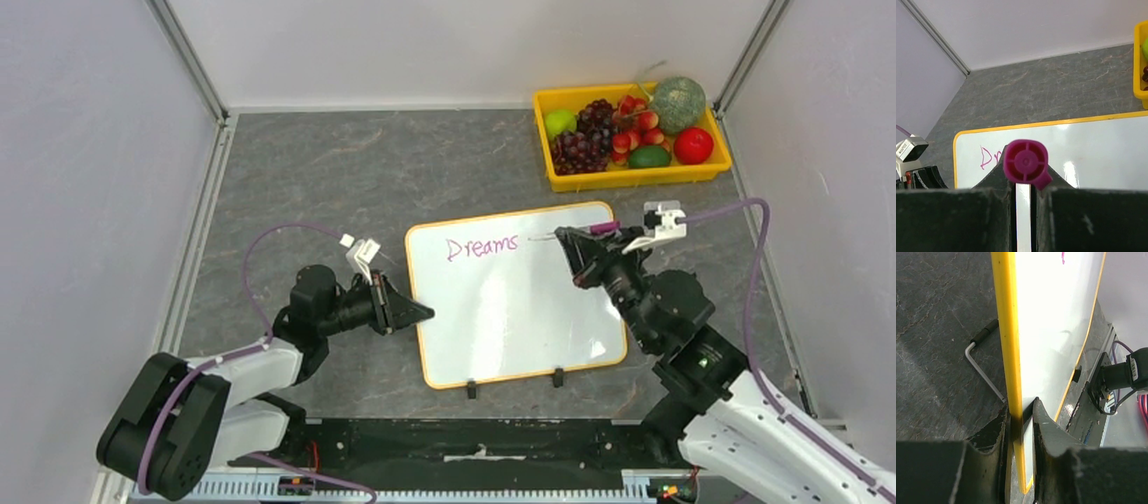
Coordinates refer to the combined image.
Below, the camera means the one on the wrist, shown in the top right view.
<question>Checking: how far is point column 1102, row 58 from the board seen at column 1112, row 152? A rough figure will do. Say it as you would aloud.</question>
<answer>four hundred twenty-four millimetres</answer>
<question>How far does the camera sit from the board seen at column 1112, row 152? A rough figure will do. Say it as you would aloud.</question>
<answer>two hundred thirty-six millimetres</answer>
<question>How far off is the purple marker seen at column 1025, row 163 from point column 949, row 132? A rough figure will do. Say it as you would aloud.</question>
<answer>seven hundred six millimetres</answer>
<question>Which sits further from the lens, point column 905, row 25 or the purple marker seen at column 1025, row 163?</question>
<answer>point column 905, row 25</answer>
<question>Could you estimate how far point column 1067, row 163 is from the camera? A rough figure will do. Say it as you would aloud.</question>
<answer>two hundred sixty-four millimetres</answer>
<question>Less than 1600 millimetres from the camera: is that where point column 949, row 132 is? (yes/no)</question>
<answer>yes</answer>
